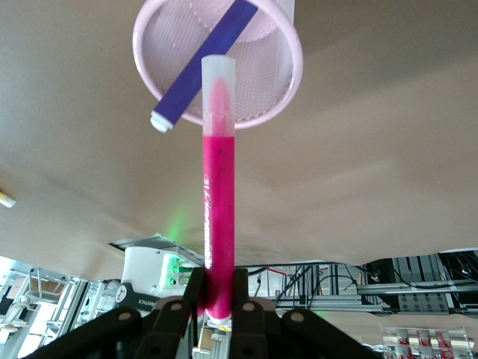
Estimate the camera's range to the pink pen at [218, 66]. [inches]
5.0
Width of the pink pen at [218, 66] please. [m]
0.014
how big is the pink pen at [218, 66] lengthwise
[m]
0.127
